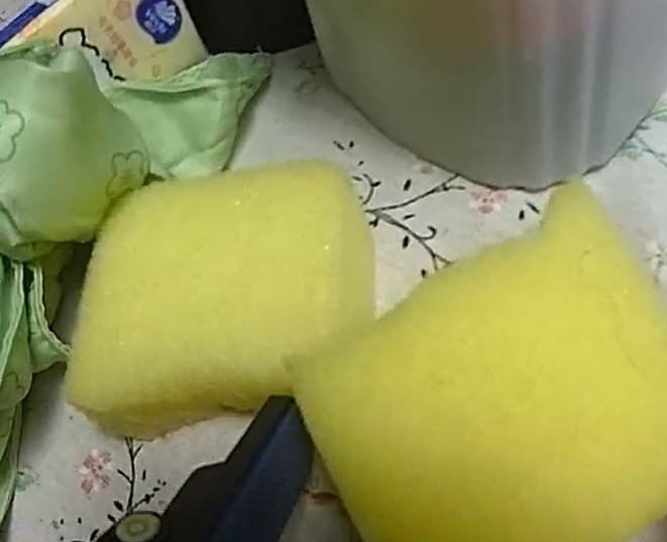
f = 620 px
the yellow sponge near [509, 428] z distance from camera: 93 mm
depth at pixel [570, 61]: 118 mm
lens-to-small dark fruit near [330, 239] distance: no small dark fruit visible
